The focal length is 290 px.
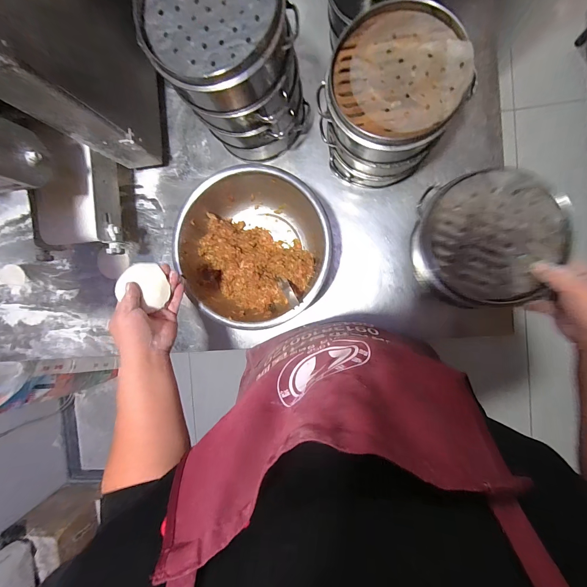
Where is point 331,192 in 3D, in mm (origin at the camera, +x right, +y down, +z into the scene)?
(80, -207, 601)

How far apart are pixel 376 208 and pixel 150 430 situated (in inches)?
21.09

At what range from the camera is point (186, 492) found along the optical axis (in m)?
0.22

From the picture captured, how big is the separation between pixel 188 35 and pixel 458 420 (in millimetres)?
537

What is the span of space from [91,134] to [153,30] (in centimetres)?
21.1

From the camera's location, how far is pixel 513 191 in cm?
40.0

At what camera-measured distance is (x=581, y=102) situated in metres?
1.29

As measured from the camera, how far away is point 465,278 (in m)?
0.40

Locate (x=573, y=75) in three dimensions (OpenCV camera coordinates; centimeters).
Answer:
(126.8, -98.5, 128.8)

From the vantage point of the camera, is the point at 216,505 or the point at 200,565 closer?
the point at 200,565

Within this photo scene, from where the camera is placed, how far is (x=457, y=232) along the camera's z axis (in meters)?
0.41

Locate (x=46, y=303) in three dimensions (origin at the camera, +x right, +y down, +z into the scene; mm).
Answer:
(-587, 24, 711)

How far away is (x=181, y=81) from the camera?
39.6 cm

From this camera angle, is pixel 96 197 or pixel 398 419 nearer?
pixel 398 419

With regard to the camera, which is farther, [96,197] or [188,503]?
[96,197]

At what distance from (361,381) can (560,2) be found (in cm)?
238.1

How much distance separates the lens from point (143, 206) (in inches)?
25.96

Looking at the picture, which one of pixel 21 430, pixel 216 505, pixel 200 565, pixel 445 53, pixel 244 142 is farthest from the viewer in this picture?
pixel 21 430

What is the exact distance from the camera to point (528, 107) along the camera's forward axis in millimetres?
1500

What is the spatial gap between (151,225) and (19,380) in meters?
0.83

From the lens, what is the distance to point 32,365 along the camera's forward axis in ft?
3.59

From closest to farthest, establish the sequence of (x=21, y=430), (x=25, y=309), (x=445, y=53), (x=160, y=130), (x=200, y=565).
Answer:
(x=200, y=565), (x=445, y=53), (x=160, y=130), (x=25, y=309), (x=21, y=430)

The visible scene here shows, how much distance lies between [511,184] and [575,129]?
150.4 cm
